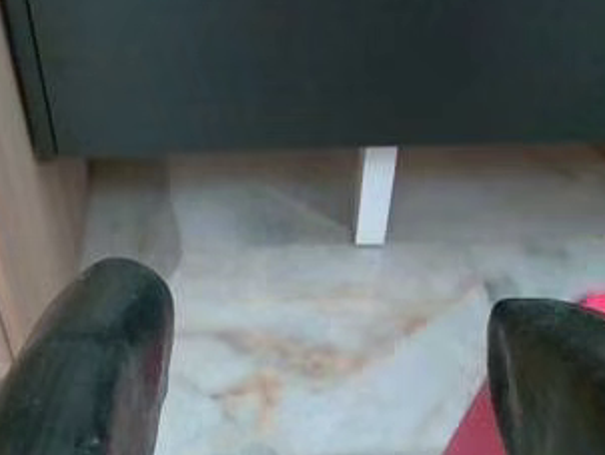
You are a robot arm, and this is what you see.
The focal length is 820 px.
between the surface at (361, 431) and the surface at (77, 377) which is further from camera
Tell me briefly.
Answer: I think the surface at (361, 431).
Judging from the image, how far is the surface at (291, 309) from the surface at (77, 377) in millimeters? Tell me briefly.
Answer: Close to 888 millimetres.
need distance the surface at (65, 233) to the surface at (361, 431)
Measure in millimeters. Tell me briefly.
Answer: The distance is about 386 millimetres.
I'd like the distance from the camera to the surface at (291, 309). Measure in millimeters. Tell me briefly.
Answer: I'd estimate 954 millimetres.
